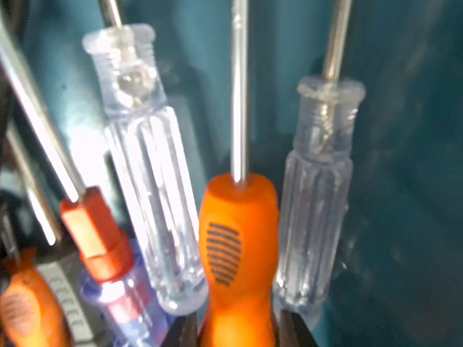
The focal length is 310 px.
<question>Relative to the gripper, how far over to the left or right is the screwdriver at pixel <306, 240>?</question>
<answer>It comes to 1.9 centimetres to the right.</answer>
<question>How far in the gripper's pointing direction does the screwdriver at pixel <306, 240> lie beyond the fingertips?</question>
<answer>1.0 centimetres or so.</answer>
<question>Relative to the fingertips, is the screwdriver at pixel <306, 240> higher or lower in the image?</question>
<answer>In the image, the screwdriver at pixel <306, 240> appears higher than the fingertips.</answer>
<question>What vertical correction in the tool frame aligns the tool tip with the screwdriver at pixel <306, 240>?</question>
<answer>Offset is 2.3 centimetres up.</answer>
